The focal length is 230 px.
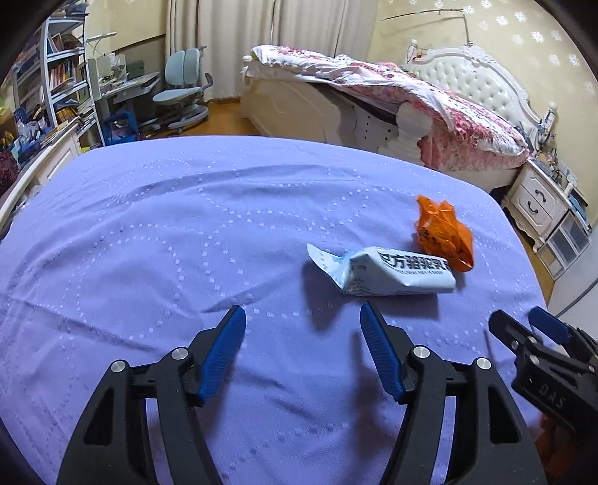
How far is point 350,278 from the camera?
0.124 meters

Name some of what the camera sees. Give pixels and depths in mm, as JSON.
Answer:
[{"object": "purple tablecloth", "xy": [149, 223], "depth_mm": 160}, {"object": "crumpled orange wrapper", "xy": [444, 231], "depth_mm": 137}, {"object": "white crumpled packet", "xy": [388, 272], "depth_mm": 123}]

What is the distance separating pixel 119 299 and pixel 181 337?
5.8 centimetres

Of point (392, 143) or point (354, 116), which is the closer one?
point (392, 143)

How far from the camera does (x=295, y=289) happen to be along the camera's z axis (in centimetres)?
13.8

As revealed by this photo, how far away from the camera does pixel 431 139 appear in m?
0.473

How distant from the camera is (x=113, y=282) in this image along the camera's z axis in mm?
123

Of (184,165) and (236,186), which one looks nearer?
(236,186)

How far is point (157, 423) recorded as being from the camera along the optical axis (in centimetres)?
7.5

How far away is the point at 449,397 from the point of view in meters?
0.095

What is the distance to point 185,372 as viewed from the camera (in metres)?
0.066

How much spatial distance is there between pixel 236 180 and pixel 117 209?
0.412 feet

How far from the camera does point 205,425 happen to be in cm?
8.2

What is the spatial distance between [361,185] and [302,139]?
0.904 metres

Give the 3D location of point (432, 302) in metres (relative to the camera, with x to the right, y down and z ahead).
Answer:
(0.091, 0.036, 0.138)

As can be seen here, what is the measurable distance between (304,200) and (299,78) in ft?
2.824

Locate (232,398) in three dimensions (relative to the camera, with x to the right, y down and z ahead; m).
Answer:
(-0.034, 0.074, 0.094)
